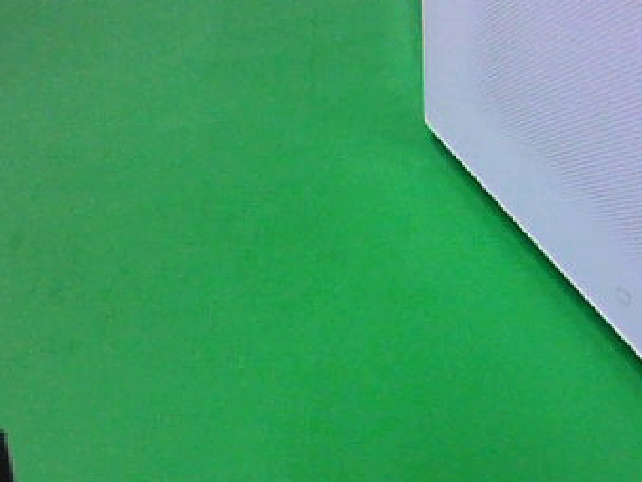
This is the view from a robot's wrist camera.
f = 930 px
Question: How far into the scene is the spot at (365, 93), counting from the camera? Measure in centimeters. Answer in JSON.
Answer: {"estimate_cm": 60.1}

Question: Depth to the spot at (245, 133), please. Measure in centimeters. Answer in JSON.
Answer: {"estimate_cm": 58.5}

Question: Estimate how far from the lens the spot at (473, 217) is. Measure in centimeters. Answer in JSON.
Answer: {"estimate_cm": 51.4}

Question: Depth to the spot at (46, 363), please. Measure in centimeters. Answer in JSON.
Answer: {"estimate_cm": 47.4}

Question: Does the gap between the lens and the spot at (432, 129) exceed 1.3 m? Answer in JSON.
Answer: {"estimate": false}

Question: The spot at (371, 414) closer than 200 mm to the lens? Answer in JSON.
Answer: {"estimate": false}

